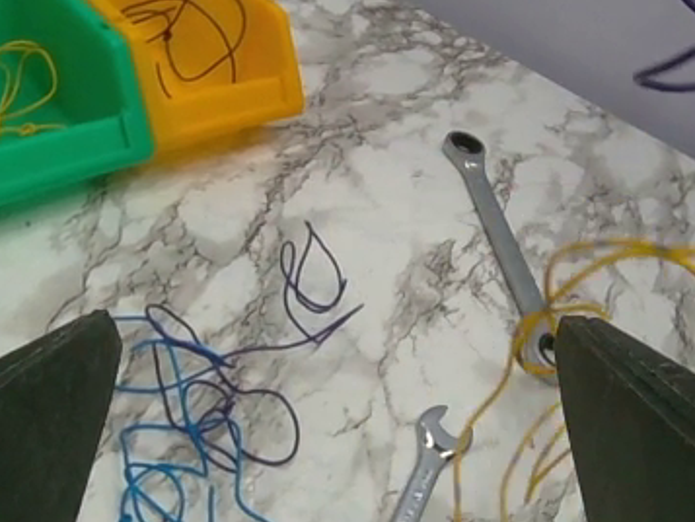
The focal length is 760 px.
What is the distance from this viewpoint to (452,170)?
570 millimetres

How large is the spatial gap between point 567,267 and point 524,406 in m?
0.138

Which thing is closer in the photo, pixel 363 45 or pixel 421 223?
pixel 421 223

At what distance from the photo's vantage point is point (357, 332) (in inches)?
16.95

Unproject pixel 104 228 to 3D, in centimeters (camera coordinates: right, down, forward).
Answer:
(-13.6, -1.8, 43.1)

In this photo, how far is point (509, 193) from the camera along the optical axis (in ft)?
1.872

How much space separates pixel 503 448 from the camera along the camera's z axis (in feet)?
1.323

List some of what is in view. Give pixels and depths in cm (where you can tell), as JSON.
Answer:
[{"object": "orange plastic bin", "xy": [215, 88]}, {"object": "blue knot", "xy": [189, 452], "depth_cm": 35.1}]

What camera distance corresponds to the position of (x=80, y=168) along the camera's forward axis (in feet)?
1.346

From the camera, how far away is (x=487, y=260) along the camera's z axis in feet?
1.670

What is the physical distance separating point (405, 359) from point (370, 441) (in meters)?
0.060

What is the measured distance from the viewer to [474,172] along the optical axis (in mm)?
567

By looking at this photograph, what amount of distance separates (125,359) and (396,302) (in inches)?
6.32

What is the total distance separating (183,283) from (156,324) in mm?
33

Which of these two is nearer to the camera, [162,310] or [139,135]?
[162,310]

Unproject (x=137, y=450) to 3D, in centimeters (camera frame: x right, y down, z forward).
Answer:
(-9.4, 8.5, 34.5)

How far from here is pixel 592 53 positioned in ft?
2.347

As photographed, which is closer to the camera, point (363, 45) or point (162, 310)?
point (162, 310)
